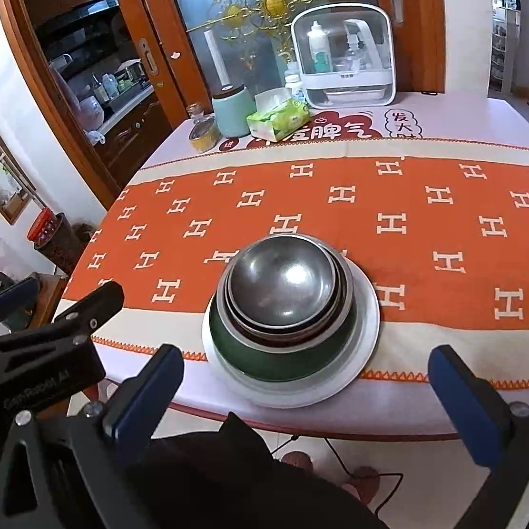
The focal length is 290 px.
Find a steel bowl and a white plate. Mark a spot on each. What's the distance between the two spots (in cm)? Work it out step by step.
Steel bowl: at (281, 279), depth ~ 30.9 cm
White plate: at (303, 392), depth ~ 29.7 cm
Difference across the image ~ 12.7 cm
Depth difference = 30.9 - 29.7 = 1.2 cm
Distance = sqrt(difference across the image**2 + depth difference**2) = sqrt(12.7**2 + 1.2**2) = 12.8 cm
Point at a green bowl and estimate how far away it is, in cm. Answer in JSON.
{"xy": [260, 365], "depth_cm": 29.2}
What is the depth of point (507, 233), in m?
0.390
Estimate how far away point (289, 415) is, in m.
0.303
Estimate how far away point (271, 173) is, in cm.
58.0
